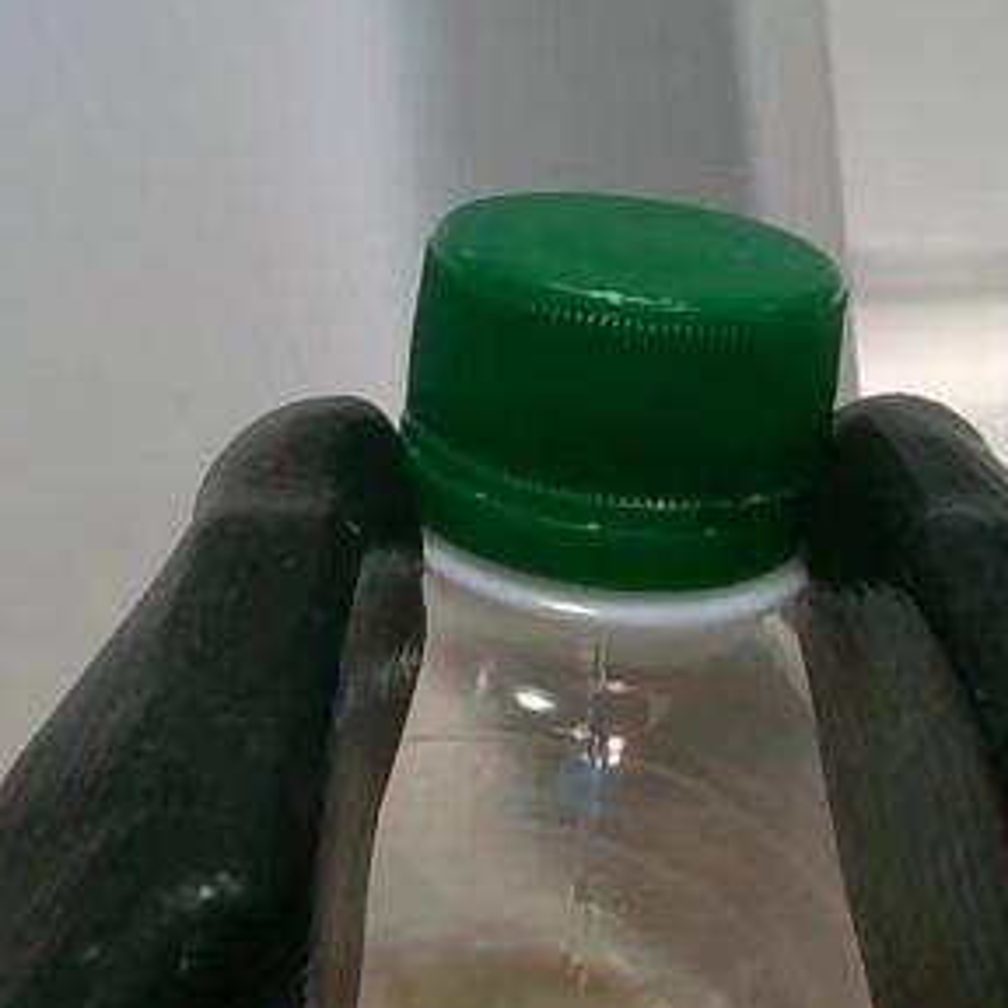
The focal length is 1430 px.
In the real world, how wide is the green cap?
2.7 cm

